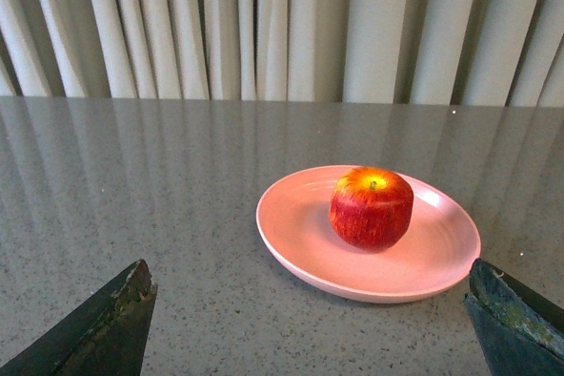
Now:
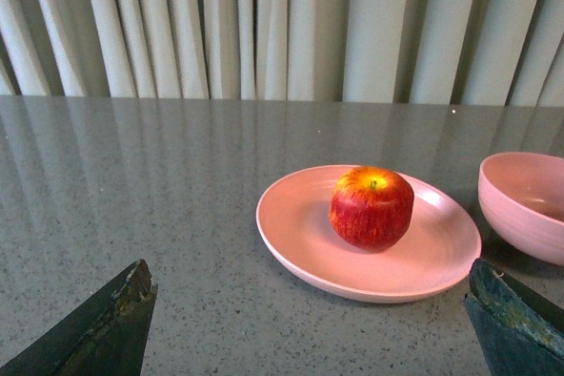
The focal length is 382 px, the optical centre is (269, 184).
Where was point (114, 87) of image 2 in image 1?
[115, 88]
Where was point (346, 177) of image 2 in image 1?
[346, 177]
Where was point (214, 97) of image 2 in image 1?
[215, 98]
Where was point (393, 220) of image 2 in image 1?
[393, 221]
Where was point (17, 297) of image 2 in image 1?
[18, 297]
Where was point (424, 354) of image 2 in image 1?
[423, 354]
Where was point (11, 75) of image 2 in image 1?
[12, 76]
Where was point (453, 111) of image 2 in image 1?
[454, 111]
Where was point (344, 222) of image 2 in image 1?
[344, 223]
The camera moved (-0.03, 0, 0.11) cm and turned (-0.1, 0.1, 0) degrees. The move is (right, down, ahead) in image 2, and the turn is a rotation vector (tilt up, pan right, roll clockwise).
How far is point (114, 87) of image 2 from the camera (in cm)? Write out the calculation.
In image 1: (115, 88)
Lens distortion: small
Without the rotation = (115, 88) rotated by (0.1, -0.1, 0) degrees = (114, 87)
Parallax in x = 114 − 114 = 0 px, too small to triangulate
Depth ≈ 74.8 cm
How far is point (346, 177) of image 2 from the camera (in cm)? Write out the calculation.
In image 1: (346, 177)
Lens distortion: small
Without the rotation = (346, 177) rotated by (0.1, -0.1, 0) degrees = (345, 176)
Parallax in x = 345 − 346 = -1 px, too small to triangulate
Depth ≈ 33.0 cm
